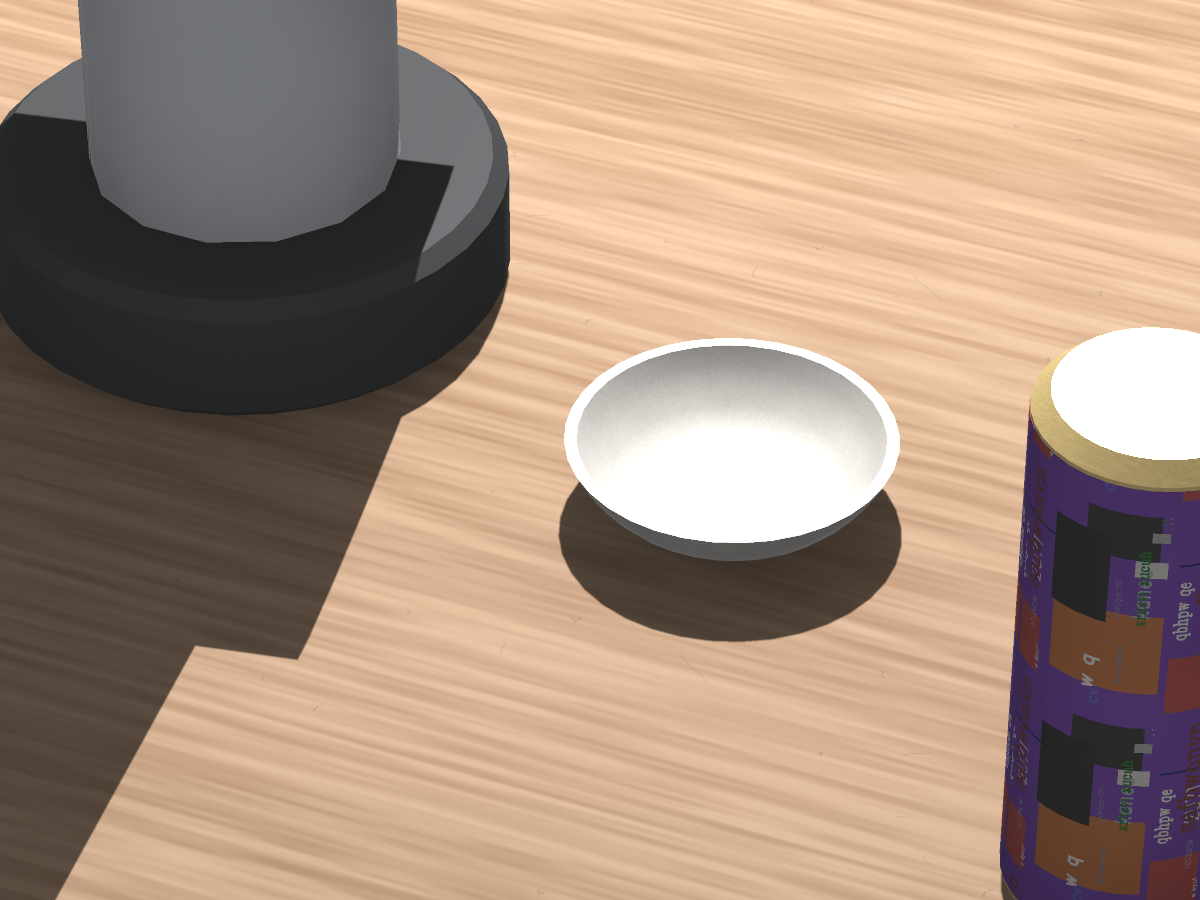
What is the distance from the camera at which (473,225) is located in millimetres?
1272

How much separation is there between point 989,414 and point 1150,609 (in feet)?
0.72

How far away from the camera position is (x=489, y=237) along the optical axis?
127.8cm

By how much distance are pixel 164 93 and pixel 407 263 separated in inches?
2.85

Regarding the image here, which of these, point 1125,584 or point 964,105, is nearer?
point 1125,584

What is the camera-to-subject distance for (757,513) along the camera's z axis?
122.8 cm

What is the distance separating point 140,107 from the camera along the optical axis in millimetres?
1245

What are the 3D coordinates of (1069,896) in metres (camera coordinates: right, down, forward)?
(0.101, 0.096, 1.105)

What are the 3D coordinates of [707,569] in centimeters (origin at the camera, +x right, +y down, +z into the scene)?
(2.5, 2.8, 121.7)

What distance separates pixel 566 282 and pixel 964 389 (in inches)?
4.27

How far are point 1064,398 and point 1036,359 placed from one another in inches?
9.26

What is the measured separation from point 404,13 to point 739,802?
335mm

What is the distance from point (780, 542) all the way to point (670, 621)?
0.03m

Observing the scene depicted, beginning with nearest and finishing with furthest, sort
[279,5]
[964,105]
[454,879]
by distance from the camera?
[454,879], [279,5], [964,105]

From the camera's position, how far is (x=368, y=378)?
1263 millimetres

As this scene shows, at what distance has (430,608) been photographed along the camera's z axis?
1206mm

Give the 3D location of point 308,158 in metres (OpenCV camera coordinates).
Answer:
(-0.071, -0.071, 1.253)

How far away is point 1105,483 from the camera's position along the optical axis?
1.03 metres

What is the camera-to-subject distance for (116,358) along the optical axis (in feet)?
4.12

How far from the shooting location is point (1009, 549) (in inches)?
48.17

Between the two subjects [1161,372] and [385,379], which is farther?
[385,379]

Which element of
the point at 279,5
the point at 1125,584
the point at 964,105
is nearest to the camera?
the point at 1125,584
